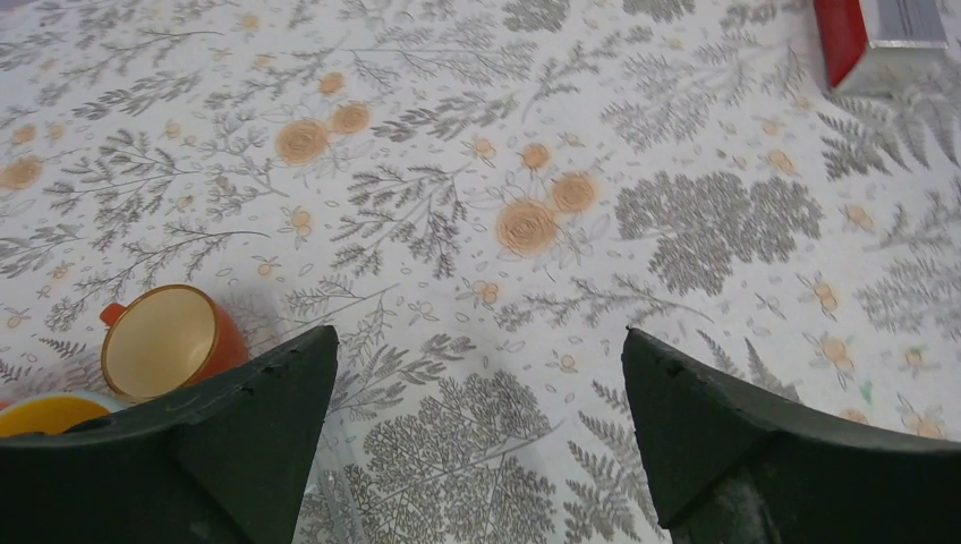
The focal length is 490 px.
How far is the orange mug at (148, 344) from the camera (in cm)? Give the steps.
Physical size ≈ 6.9 cm
Edge pixels: (101, 361), (229, 316)
Size in the image = √((229 − 101)² + (361 − 316)²) = 136 px
Depth = focal length × physical size ÷ size in the image = 490 × 6.9 ÷ 136 = 24.9 cm
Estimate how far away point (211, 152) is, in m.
0.368
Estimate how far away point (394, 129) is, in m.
0.361
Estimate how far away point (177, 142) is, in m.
0.374
